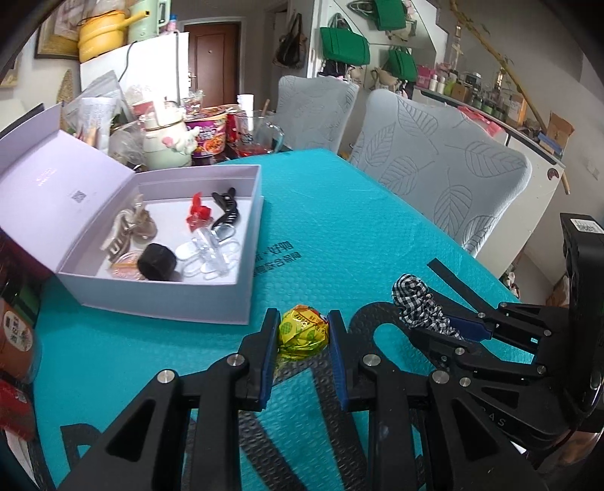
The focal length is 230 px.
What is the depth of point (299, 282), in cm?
24.3
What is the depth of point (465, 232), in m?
0.396
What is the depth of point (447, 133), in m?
0.407
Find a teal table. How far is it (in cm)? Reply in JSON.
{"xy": [339, 211], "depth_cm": 34.3}
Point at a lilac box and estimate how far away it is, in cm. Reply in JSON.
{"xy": [158, 302], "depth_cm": 17.5}
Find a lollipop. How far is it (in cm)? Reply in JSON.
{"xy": [302, 332], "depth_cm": 10.1}
